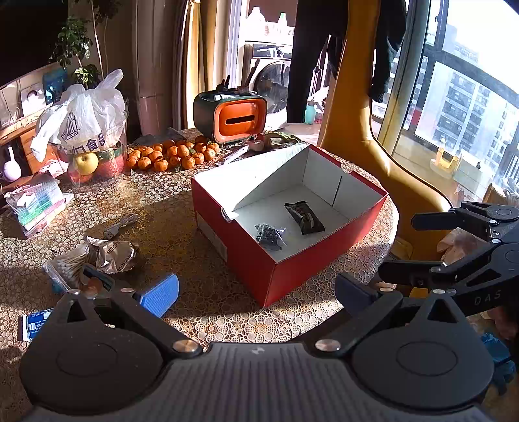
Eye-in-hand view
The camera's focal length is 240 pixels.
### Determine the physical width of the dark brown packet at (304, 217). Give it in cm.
3.9

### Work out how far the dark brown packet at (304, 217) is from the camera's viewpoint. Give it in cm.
44.5

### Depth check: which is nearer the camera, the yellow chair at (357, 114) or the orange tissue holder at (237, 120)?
orange tissue holder

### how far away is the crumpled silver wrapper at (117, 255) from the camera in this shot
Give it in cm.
32.8

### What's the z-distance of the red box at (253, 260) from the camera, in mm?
299

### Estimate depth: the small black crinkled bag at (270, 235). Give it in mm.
405

